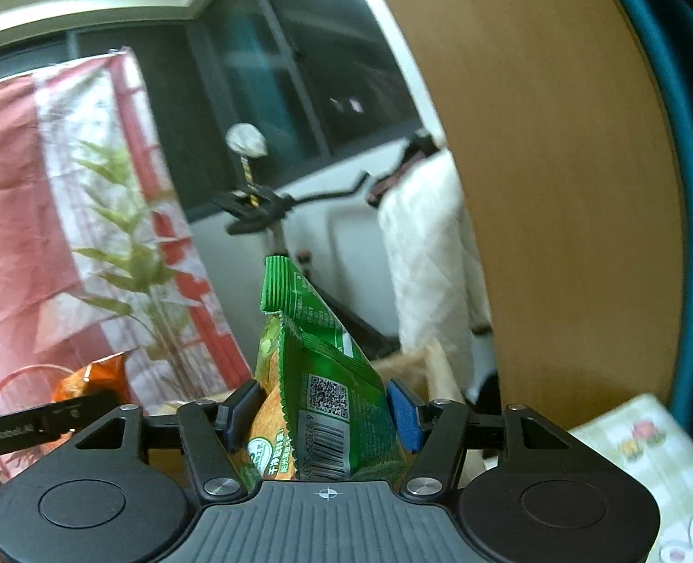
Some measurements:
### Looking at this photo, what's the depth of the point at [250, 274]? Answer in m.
1.589 m

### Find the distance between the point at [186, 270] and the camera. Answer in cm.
100.7 cm

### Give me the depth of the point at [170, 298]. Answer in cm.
96.2 cm

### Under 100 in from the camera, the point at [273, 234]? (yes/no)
Yes

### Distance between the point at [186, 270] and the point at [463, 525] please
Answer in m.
1.102 m

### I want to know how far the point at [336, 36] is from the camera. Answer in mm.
1165 mm

